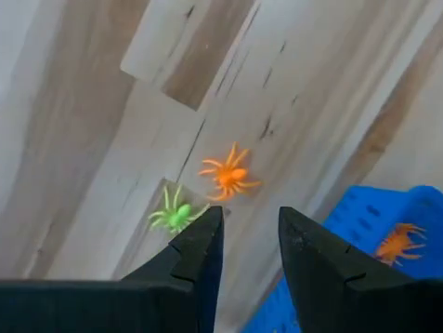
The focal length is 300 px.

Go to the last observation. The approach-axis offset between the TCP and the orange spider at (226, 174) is 58 millimeters.
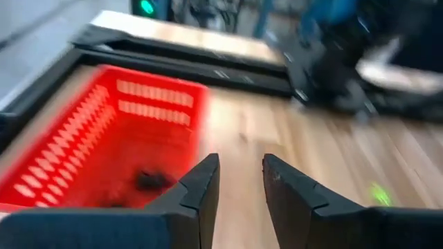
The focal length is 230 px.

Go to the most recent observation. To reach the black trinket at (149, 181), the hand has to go left.
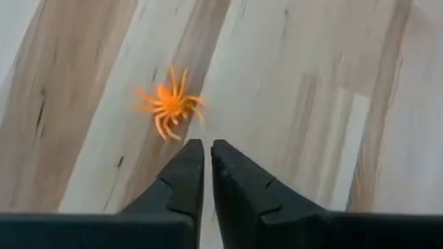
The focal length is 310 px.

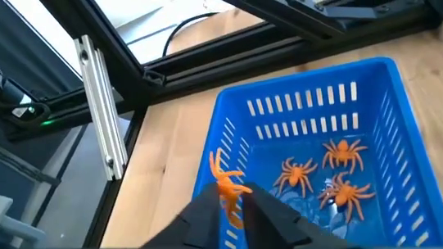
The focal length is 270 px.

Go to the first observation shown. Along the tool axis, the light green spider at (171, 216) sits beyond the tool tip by 54 millimeters.
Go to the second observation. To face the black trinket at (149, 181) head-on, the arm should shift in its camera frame down.
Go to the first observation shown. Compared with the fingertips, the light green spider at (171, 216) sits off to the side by 41 millimeters to the left.
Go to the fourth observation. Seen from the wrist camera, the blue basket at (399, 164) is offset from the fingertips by 88 millimeters to the right.
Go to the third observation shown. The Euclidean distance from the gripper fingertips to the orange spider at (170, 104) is 42 millimeters.
